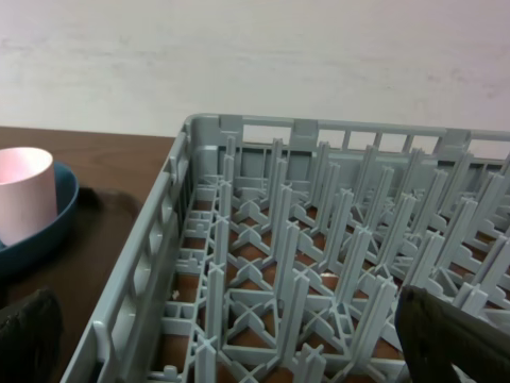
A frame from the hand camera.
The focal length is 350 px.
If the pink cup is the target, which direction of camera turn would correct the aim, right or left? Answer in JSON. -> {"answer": "left"}
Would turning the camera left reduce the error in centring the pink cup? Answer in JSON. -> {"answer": "yes"}
